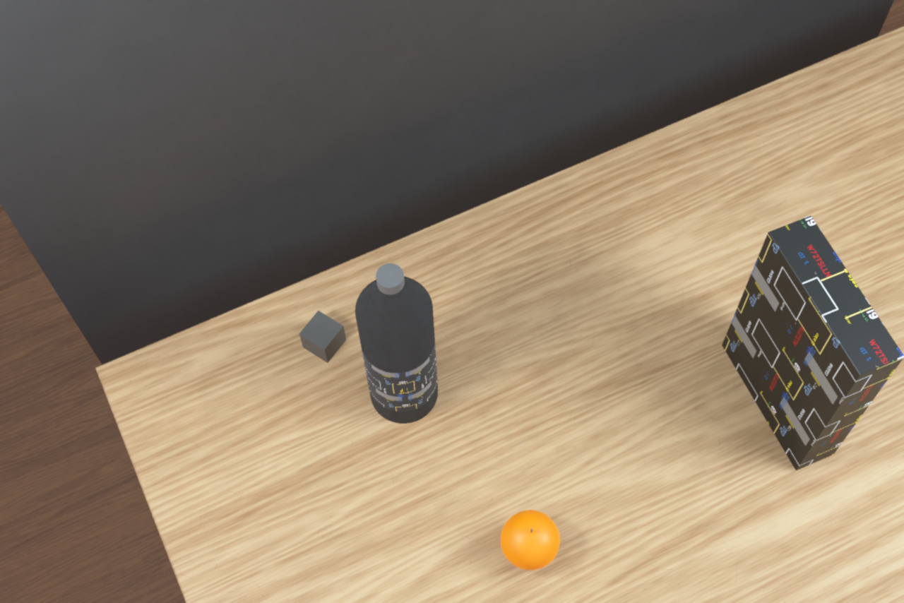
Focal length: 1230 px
Prompt: Can you tell how far the cube at <323, 336> is from the camera? Round it.
Response: 1.6 meters

Prompt: Tell me the distance from the viewpoint to point <11, 156>. Round it.
Response: 1.4 meters

Prompt: Taking 0.7 meters as the threshold, is the bottle at <398, 345> beyond it from the camera?
Response: Yes

Prompt: how far away is the box at <808, 343> from the camera in this shot
Round it.
Response: 1.4 meters

